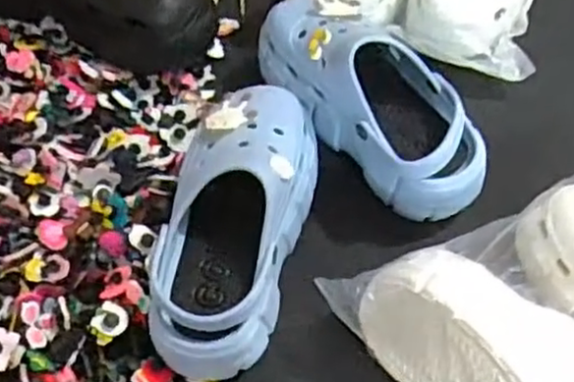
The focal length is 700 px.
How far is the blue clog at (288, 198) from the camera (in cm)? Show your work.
Edge pixels: (273, 85), (186, 379)
True size ≈ 25.7 cm
Apparent size = √((273 - 186)² + (379 - 85)²) = 307 px
Depth = focal length · true size / apparent size = 700 · 25.7 / 307 = 58.6 cm
